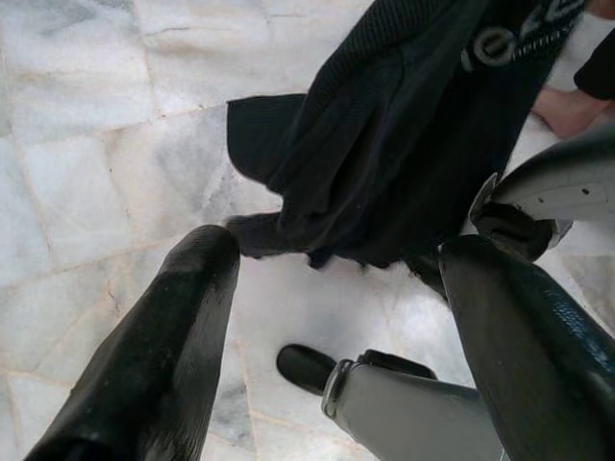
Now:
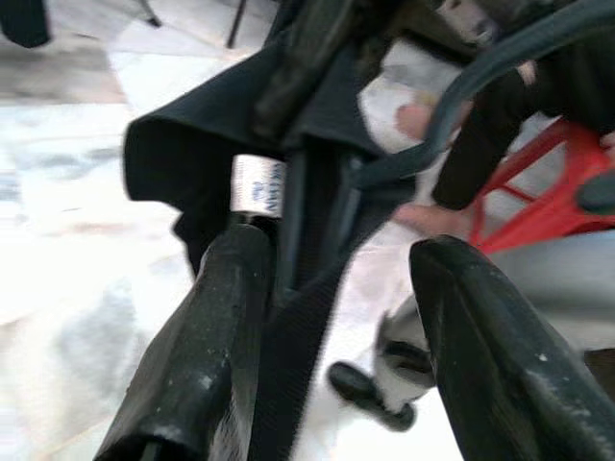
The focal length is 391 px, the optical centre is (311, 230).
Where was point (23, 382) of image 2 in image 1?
[127, 183]
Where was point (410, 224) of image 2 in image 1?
[533, 113]
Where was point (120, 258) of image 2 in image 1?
[219, 88]
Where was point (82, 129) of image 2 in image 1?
out of view
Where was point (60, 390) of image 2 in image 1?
[156, 197]
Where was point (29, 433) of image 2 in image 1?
[131, 225]
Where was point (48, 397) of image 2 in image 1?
[147, 200]
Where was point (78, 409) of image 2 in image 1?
[170, 217]
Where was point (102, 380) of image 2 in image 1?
[192, 197]
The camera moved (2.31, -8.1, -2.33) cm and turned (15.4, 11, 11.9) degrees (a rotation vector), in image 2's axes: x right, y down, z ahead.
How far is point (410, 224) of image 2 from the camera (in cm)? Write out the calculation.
Same point in image 1: (533, 113)
Lens distortion: small
Corrected for the turn = (533, 113) rotated by (-15.4, -11, -11.9) degrees = (420, 195)
Disparity in y = 195 - 224 = -29 px
Pixels from centre = 195 - 230 = -35 px
Depth = (focal length * move down - pixels from centre * move ahead) / disparity = (391 * (-8.1) - (-35) * (-2.33)) / (-29) = (-3167.1 - 81.55) / (-29) = -3248.65 / (-29) = 112.0 cm
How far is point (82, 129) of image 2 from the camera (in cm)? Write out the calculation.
Same point in image 1: out of view, so can't triangulate
Estimated depth ~ 100.0 cm
